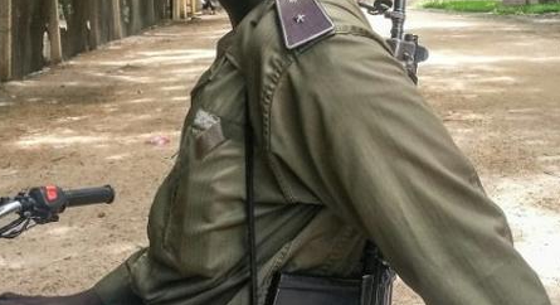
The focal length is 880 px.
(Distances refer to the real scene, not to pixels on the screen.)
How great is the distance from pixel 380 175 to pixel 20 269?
13.1 feet

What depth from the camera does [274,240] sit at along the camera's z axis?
1320 millimetres

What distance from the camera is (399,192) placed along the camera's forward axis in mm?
1153

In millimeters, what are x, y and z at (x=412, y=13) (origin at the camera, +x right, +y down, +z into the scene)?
(5266, -5545, 34814)

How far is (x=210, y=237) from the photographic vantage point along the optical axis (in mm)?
1319

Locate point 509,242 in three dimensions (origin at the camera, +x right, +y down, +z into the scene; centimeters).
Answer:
(31, 12, 118)

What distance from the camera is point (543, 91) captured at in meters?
10.6

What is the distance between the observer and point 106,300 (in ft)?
5.78

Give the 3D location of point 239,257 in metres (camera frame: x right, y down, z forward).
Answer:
(-0.06, 0.16, 1.33)

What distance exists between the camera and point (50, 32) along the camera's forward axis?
16.3 meters

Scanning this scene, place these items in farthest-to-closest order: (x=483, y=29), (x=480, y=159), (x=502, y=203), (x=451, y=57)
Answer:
(x=483, y=29) → (x=451, y=57) → (x=480, y=159) → (x=502, y=203)

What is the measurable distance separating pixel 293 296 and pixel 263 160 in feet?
0.71

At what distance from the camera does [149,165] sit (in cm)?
723

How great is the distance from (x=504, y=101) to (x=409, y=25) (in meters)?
14.7

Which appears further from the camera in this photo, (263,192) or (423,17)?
(423,17)

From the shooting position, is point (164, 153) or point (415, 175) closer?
point (415, 175)

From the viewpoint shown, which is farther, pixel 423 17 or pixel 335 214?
pixel 423 17

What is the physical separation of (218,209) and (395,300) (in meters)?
3.04

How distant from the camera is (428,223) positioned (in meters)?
1.15

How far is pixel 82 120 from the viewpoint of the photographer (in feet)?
31.9

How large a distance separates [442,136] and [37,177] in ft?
20.1

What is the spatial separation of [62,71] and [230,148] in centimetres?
1433

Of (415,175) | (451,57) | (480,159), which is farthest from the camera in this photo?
(451,57)
